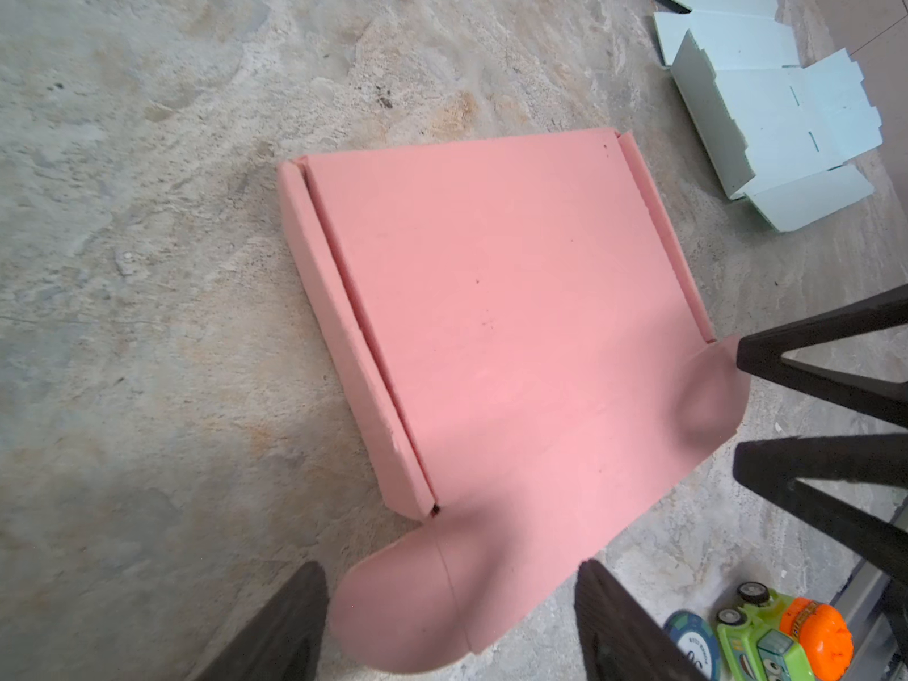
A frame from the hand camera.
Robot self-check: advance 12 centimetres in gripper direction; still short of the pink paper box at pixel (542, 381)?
no

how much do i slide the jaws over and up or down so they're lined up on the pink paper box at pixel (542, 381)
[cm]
right 3.3 and up 2.3

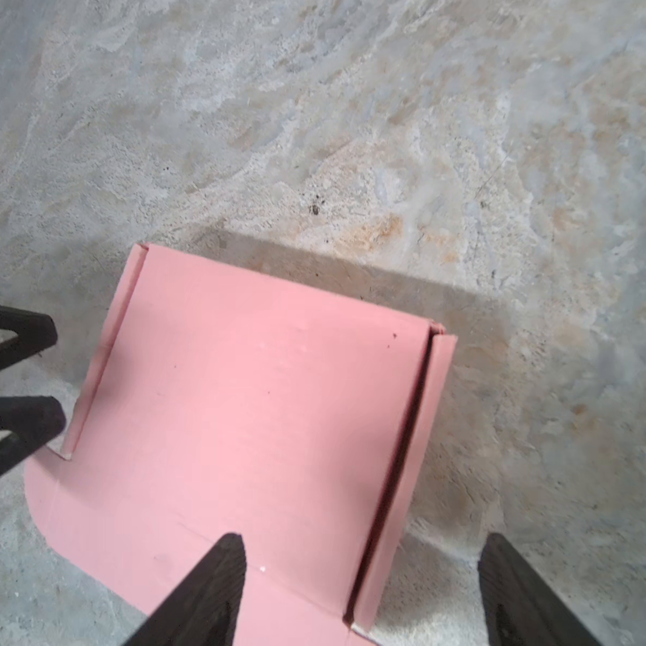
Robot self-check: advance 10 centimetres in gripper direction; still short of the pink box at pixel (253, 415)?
no

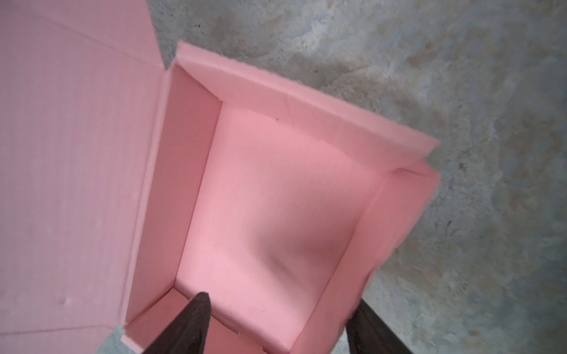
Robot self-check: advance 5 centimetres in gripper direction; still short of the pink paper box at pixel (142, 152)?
no

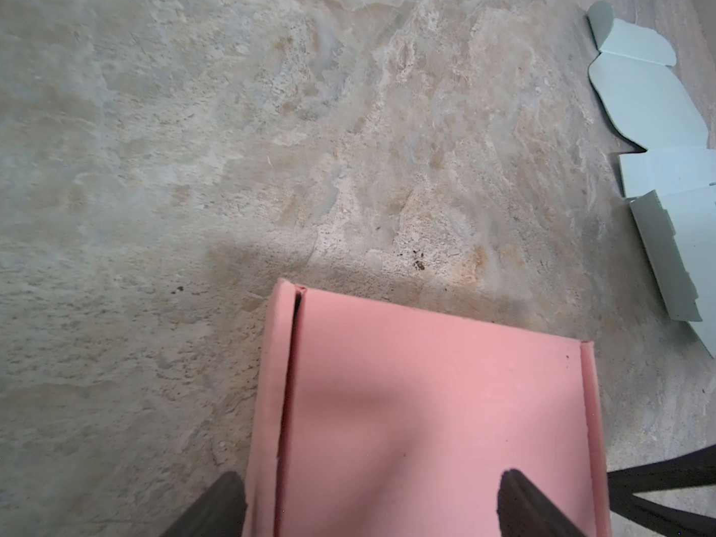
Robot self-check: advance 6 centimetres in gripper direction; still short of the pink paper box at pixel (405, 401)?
no

